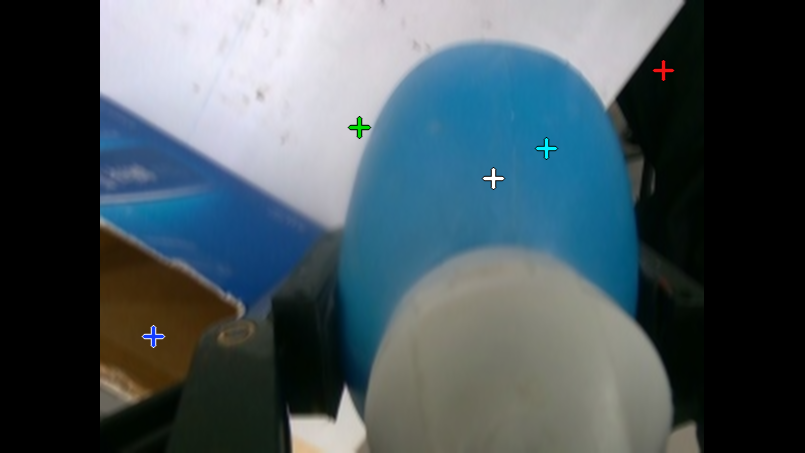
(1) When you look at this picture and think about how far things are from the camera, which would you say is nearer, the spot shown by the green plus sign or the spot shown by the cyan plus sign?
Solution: the spot shown by the cyan plus sign
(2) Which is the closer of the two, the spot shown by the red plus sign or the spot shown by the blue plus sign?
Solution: the spot shown by the blue plus sign
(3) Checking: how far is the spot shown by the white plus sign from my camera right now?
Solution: 7.0cm
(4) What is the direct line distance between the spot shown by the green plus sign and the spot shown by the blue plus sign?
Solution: 22.6cm
